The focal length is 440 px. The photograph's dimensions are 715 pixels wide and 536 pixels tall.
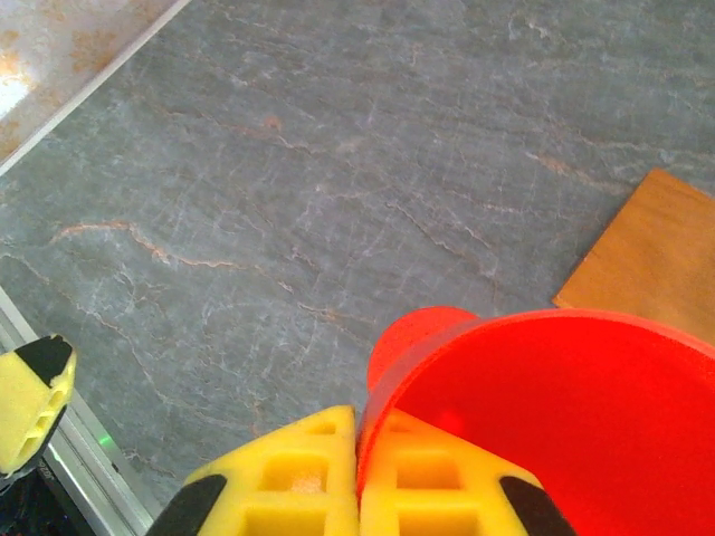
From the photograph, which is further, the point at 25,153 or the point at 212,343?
the point at 25,153

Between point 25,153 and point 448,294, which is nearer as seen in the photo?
point 448,294

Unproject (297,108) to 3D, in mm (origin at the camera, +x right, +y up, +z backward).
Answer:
(-57, 138, -386)

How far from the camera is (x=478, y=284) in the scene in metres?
0.33

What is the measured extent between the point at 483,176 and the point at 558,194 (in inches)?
2.28

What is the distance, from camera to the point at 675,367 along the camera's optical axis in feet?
0.29

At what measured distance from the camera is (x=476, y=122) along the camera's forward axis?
35.8 cm

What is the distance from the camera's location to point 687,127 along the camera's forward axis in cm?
33.1

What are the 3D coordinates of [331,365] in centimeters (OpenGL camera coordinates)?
(-2.3, -7.5, -32.5)

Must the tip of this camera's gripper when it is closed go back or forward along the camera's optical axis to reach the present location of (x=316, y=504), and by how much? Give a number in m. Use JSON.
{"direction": "back", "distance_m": 0.035}

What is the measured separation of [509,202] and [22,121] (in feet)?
1.68

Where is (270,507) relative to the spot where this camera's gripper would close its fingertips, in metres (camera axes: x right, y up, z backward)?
(-0.013, 0.002, 0.035)

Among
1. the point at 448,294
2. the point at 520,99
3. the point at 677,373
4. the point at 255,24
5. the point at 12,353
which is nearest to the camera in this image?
the point at 677,373

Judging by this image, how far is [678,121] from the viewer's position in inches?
13.13

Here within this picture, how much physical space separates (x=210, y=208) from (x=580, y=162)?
30.3 centimetres

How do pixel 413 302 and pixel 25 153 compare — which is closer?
pixel 413 302

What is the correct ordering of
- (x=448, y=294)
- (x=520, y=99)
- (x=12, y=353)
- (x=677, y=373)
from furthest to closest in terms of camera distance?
1. (x=520, y=99)
2. (x=448, y=294)
3. (x=12, y=353)
4. (x=677, y=373)

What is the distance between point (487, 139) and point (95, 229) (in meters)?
0.35

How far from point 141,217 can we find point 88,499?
226 mm

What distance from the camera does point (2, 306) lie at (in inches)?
14.93

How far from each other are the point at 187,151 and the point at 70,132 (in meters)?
0.13

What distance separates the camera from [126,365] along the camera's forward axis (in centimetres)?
34.9

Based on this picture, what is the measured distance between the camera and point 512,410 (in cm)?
11.1

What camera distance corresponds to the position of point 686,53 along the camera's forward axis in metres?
0.35

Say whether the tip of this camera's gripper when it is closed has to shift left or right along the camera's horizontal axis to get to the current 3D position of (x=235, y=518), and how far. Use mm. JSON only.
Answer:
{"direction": "left", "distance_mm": 17}

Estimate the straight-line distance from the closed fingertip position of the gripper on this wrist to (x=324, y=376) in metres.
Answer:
0.24

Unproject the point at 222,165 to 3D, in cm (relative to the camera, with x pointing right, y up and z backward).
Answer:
(-12.2, 8.7, -38.3)
